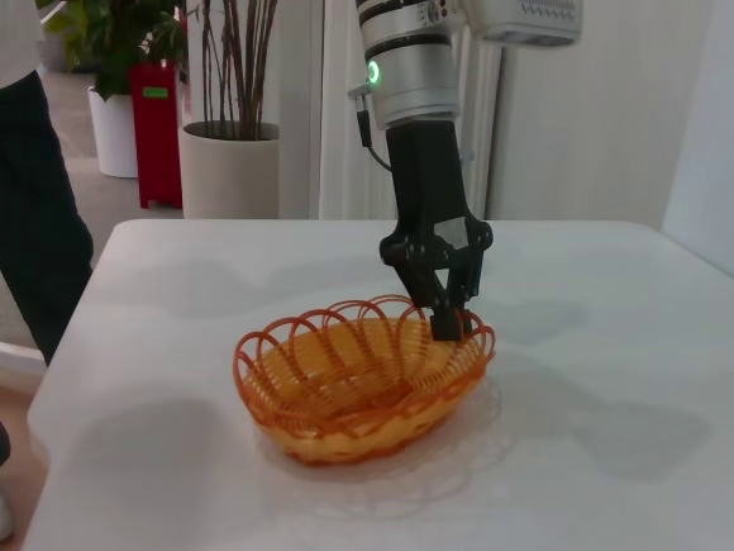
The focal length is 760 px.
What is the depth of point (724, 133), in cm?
76.2
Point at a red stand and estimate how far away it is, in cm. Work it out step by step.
Position in the image: (156, 90)
Endpoints: (153, 65), (164, 203)
Size in pixels = √((164 - 153)² + (203 - 65)²) = 138 px
Actual size ≈ 56.9 cm
Distance from the camera = focal length · actual size / size in pixels = 760 · 56.9 / 138 = 313.4 cm
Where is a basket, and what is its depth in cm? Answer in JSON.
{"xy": [344, 390], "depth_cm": 49.4}
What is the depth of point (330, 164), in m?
1.805
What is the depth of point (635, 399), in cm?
50.8
